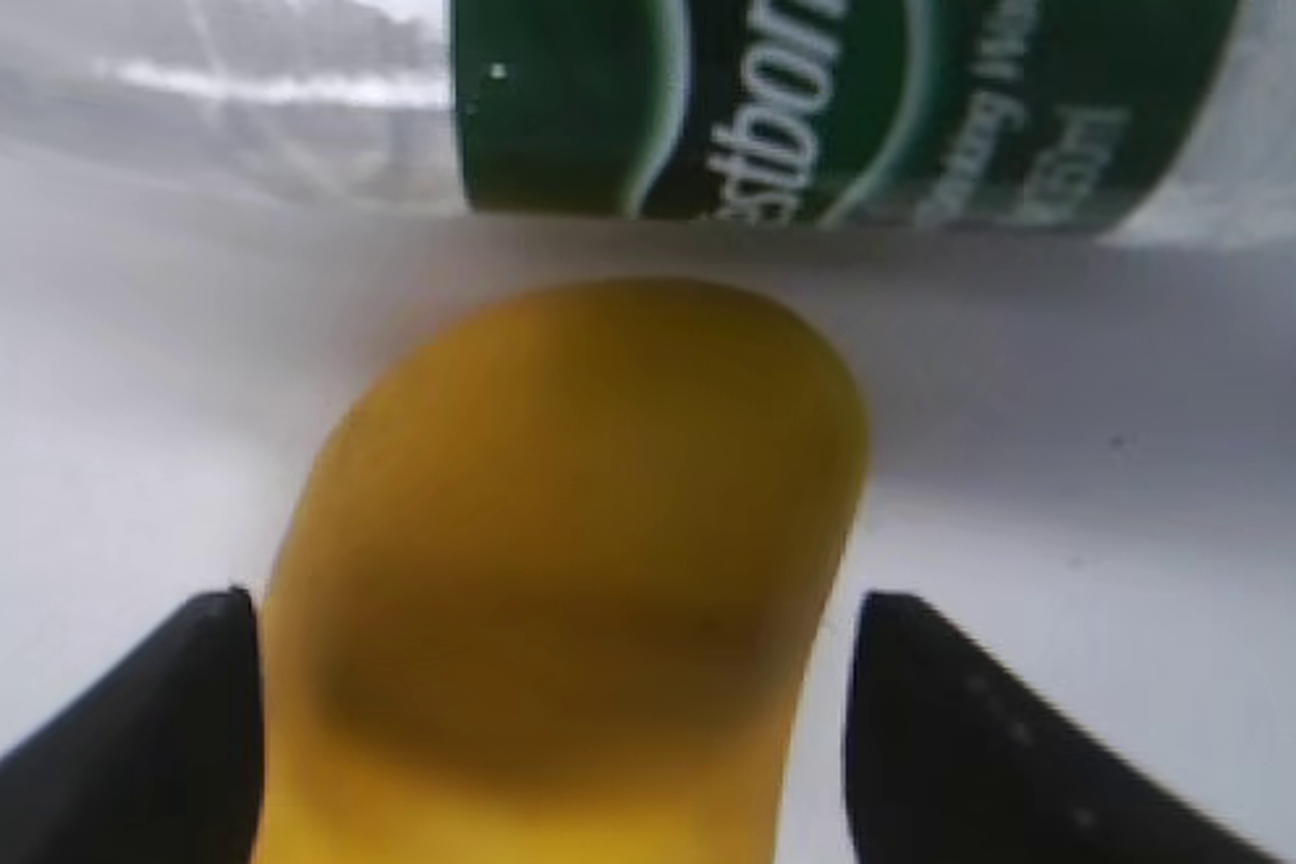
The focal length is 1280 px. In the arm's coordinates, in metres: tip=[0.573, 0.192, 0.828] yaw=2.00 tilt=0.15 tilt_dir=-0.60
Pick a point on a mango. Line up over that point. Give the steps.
Mango: pixel (574, 548)
Where the gripper would land: (563, 584)
Gap right in the image ≈ 0.001 m
Gap up in the image ≈ 0.002 m
Image right, in the arm's axes = (cos(yaw), sin(yaw)) = (cos(2.00), sin(2.00)) = (-0.416, 0.909)
Image up, in the arm's axes = (-sin(yaw), cos(yaw)) = (-0.909, -0.416)
Move = gap right * image right + gap up * image up = 0.001 * (-0.416, 0.909) + 0.002 * (-0.909, -0.416) = (-0.002, 0.000) m
Goal = tip + move = (0.573, 0.192) + (-0.002, 0.000) = (0.571, 0.192) m
Length of the move = sqrt((-0.002)^2 + 0.000^2) = 0.002 m
Lined up to begin with (within 0.02 m)? 0.002 < 0.02, so yes
